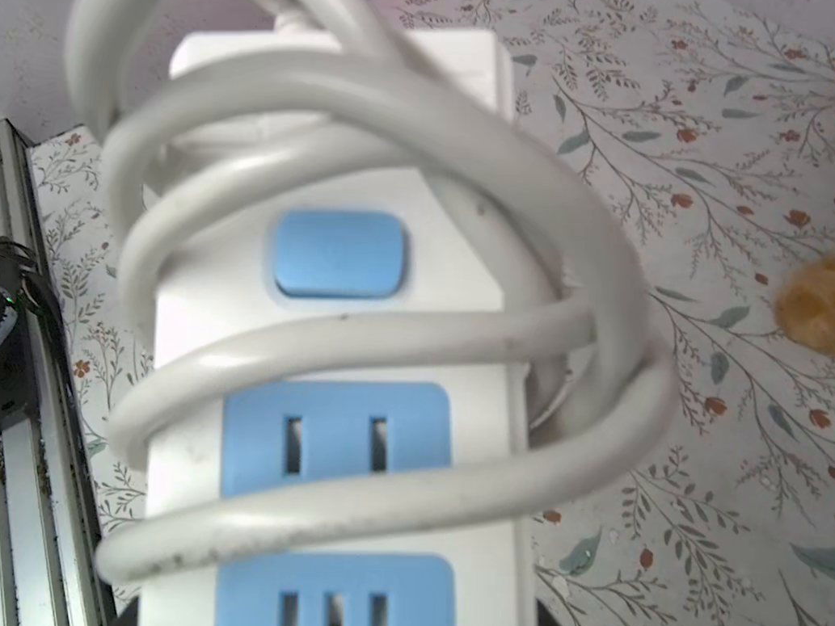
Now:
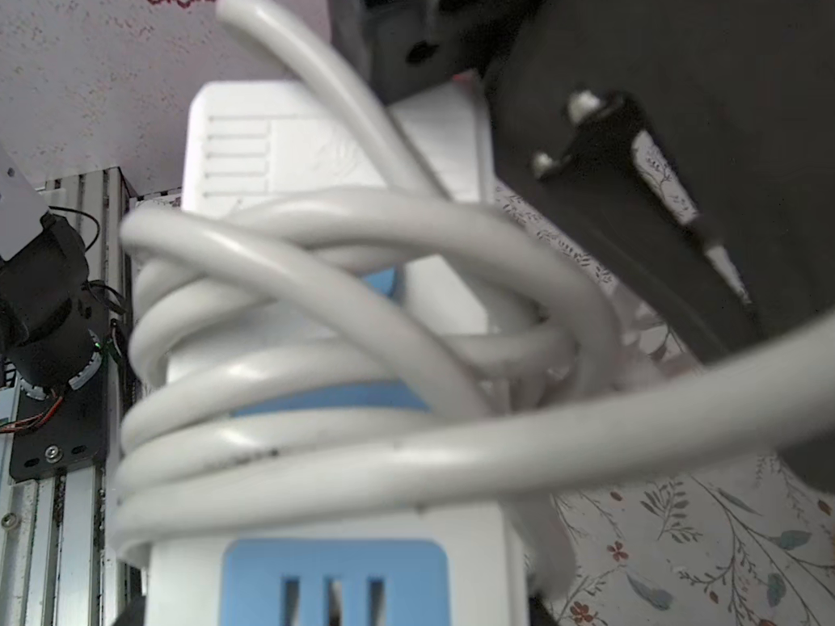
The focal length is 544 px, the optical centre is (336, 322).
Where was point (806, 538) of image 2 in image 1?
[745, 312]
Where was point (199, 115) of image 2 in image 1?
moved
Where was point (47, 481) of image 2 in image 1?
out of view
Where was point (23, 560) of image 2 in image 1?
out of view
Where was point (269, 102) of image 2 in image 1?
moved
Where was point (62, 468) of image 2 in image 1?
out of view
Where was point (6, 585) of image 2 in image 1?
out of view
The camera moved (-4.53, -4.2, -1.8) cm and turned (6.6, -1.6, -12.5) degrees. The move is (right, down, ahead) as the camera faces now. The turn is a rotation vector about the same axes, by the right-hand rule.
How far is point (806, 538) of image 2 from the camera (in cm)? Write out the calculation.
Match in image 1: (745, 312)
Lens distortion: small, but non-square pixels can throw off triangulation
Estimated depth ~ 36.8 cm
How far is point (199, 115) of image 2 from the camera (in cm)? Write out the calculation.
Match in image 1: it moved, so can't triangulate
Estimated depth ~ 9.1 cm
